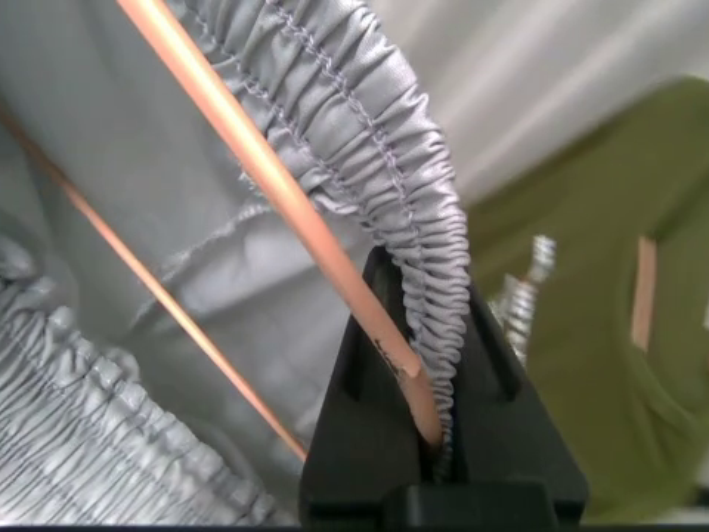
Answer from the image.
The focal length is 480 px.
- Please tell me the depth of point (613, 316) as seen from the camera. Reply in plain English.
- The camera is separated from point (613, 316) by 37 centimeters.
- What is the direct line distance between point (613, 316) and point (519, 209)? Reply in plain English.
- Point (613, 316) and point (519, 209) are 23 centimeters apart.
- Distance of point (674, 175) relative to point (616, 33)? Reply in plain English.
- The distance of point (616, 33) from point (674, 175) is about 67 centimeters.
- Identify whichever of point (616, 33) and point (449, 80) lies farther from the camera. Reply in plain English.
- Of point (616, 33) and point (449, 80), the more distant from the viewpoint is point (449, 80).
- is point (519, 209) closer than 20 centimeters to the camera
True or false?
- False.
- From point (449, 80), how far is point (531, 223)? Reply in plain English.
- A straight line from point (449, 80) to point (531, 223) would be 89 centimeters long.
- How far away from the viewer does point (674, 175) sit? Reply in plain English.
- From the viewpoint of this photo, point (674, 175) is 39 centimeters away.
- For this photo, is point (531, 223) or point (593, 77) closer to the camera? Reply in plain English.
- Of point (531, 223) and point (593, 77), the shallower in depth is point (531, 223).
